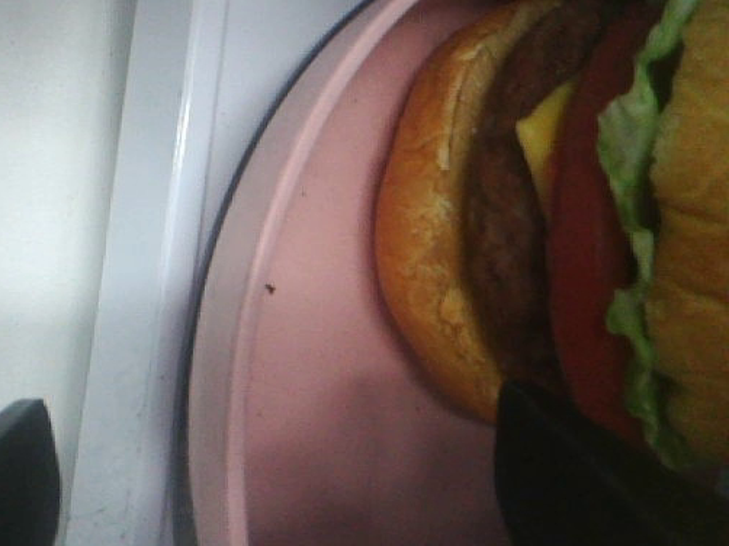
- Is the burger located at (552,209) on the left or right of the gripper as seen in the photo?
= right
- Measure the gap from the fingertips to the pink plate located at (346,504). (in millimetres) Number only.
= 62
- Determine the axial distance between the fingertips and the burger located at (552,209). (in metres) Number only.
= 0.025
